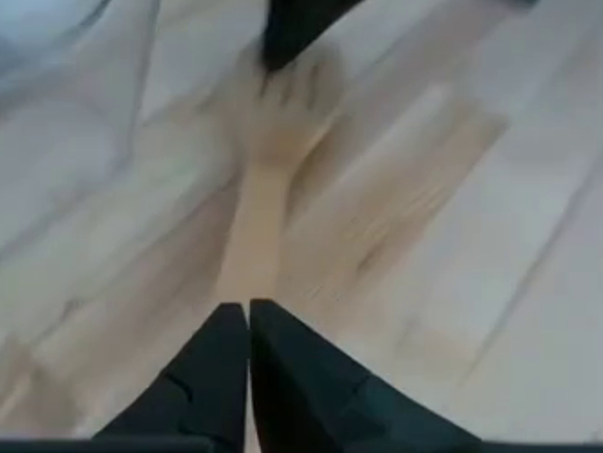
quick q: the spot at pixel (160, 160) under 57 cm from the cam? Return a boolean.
true

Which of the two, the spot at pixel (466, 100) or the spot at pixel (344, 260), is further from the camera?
the spot at pixel (466, 100)

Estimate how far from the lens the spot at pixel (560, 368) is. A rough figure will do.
24 cm

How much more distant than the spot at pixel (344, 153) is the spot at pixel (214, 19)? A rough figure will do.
5 cm

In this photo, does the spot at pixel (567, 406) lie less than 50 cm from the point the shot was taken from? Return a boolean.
true

